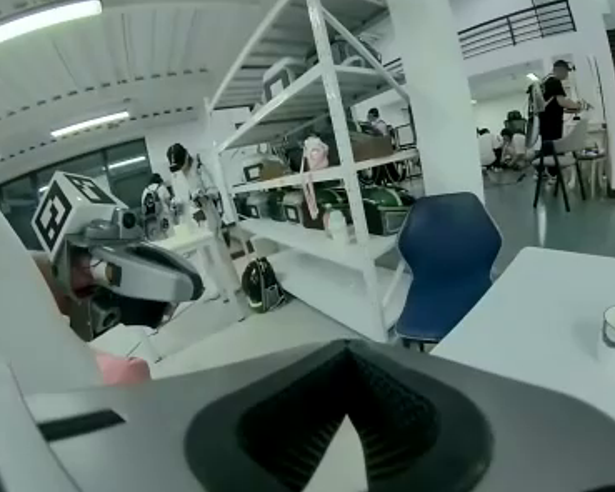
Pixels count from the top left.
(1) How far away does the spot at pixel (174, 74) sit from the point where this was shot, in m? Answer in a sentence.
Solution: From where the picture was taken, the spot at pixel (174, 74) is about 3.145 m away.
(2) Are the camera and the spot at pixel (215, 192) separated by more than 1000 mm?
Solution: Yes.
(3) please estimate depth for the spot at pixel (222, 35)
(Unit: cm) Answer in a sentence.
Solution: From the viewpoint of this photo, the spot at pixel (222, 35) is 249.1 cm away.
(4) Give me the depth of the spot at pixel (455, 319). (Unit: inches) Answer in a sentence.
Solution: Seen from the camera, the spot at pixel (455, 319) lies at a depth of 32.3 in.
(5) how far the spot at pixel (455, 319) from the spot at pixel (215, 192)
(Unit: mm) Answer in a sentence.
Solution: Taking depth into account, the spot at pixel (455, 319) and the spot at pixel (215, 192) are 2357 mm apart.
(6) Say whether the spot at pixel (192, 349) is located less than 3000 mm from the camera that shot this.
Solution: Yes.
